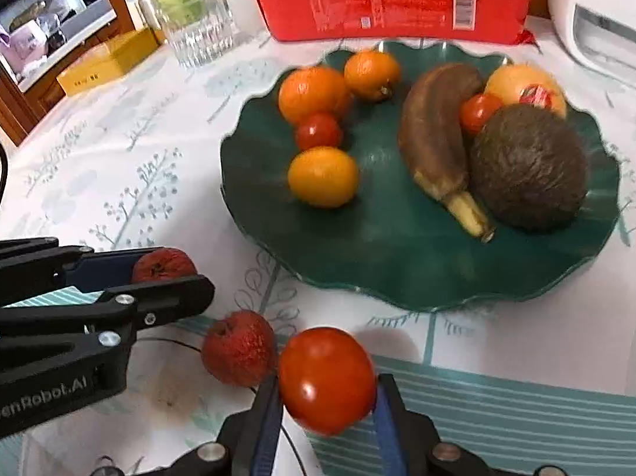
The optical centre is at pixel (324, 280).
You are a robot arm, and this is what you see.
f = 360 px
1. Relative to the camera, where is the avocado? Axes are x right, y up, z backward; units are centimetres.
(8.3, 5.1, -12.4)
